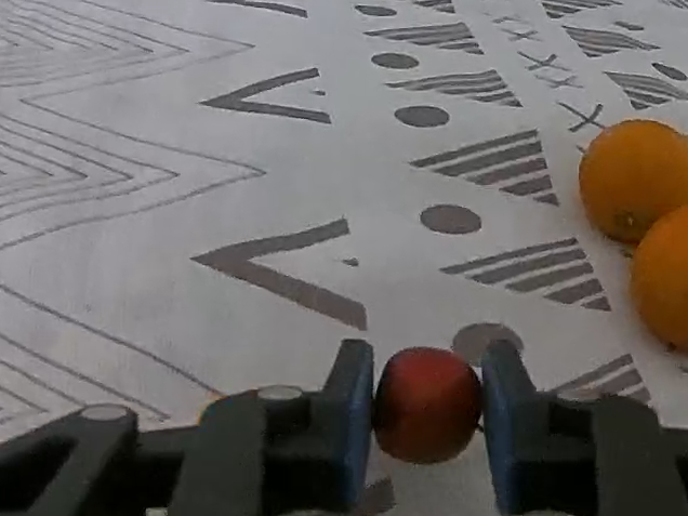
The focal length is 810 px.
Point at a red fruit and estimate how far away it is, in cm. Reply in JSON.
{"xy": [431, 395], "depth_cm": 12.8}
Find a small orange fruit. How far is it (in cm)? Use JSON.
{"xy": [642, 171], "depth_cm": 23.6}
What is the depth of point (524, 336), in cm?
20.9
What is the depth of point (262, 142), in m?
0.252
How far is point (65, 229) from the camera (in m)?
0.203
